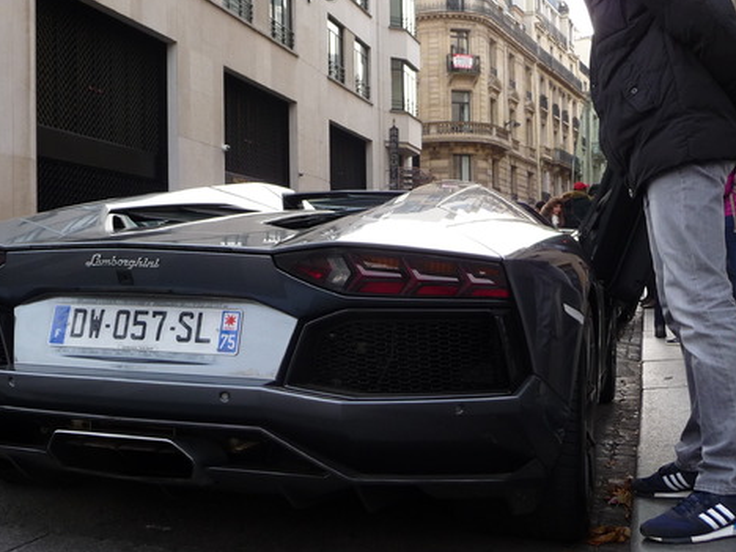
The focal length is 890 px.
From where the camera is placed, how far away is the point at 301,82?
23.4 m

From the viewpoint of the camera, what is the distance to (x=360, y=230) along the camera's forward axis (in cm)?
228

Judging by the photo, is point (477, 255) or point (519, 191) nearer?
point (477, 255)

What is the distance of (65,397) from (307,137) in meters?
22.1

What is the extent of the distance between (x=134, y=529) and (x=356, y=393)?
1.07 metres

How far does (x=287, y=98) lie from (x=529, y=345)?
21163 millimetres

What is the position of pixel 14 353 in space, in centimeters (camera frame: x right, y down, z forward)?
(-96, 21, 241)

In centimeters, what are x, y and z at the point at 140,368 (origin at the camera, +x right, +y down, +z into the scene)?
(-58, 24, 226)

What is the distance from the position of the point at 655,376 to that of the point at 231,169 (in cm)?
1603

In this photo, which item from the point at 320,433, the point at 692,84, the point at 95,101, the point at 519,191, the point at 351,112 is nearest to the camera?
the point at 320,433

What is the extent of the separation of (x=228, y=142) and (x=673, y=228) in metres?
18.5

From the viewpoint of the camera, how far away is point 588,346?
2735mm

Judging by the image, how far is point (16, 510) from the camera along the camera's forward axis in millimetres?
2960

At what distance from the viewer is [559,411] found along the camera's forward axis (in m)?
2.25

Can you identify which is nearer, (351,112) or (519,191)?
(351,112)

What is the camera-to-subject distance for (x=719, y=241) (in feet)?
8.45

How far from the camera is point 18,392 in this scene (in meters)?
2.30

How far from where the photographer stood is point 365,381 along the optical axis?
2.18m

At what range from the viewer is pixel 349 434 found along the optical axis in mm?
2094

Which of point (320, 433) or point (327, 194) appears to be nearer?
point (320, 433)

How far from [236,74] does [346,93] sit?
7.55 metres

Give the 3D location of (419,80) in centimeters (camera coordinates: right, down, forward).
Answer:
(307, -1176, 5393)

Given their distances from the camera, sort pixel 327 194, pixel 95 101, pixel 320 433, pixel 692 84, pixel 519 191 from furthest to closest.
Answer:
pixel 519 191, pixel 95 101, pixel 327 194, pixel 692 84, pixel 320 433
